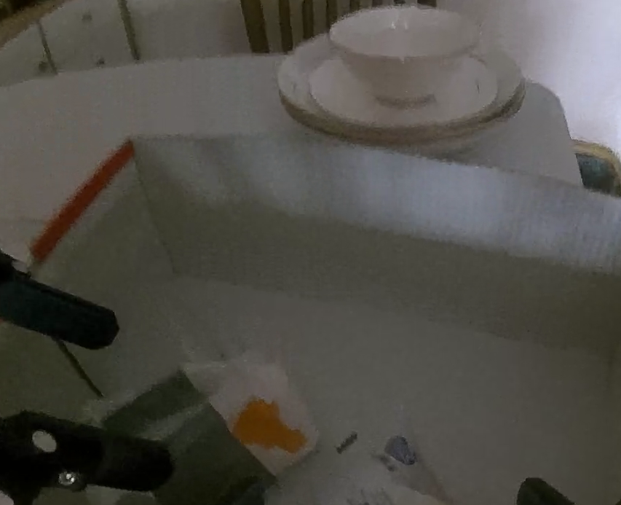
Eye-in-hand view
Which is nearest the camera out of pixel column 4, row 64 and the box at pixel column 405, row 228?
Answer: the box at pixel column 405, row 228
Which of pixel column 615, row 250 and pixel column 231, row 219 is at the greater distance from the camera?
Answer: pixel column 231, row 219
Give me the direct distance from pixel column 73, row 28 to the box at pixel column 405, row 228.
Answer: 1.18 metres
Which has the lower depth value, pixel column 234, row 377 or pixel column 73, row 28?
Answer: pixel column 234, row 377
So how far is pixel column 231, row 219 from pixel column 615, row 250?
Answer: 0.20 metres
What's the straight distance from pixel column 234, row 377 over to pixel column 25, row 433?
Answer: 0.12 metres
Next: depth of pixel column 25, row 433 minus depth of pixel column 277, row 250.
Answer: -0.19 metres
